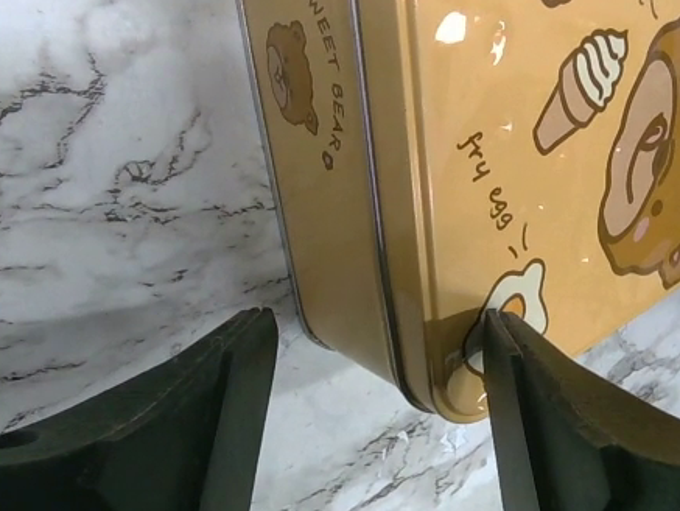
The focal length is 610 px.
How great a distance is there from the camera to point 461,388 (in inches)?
5.74

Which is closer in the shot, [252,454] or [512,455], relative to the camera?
[512,455]

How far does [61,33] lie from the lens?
141 mm

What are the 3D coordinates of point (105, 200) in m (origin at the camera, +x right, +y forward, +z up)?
(-0.056, 0.153, 0.013)

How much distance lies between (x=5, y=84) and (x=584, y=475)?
136mm

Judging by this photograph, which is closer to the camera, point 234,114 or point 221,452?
point 221,452

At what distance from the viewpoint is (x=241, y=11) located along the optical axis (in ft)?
0.521

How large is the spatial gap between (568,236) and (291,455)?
0.113m

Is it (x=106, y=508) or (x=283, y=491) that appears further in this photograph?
(x=283, y=491)

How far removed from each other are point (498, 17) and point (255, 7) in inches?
2.37

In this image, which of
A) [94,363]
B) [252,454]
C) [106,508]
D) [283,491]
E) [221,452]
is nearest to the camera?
[106,508]

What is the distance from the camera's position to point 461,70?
12.0 cm

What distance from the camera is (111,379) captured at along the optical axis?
0.538ft

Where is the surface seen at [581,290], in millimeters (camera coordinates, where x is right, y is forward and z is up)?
(68, 166, -10)

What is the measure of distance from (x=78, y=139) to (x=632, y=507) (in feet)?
0.451

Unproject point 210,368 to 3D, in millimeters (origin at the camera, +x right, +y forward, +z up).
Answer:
(-22, 106, -19)

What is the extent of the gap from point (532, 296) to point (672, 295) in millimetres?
223

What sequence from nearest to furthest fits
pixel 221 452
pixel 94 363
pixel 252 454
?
pixel 221 452 < pixel 252 454 < pixel 94 363

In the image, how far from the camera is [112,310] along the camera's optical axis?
0.526 ft

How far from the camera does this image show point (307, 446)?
0.671 ft

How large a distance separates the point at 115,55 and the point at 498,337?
0.357 ft

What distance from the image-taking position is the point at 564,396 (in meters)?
0.087

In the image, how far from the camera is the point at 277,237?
181 mm
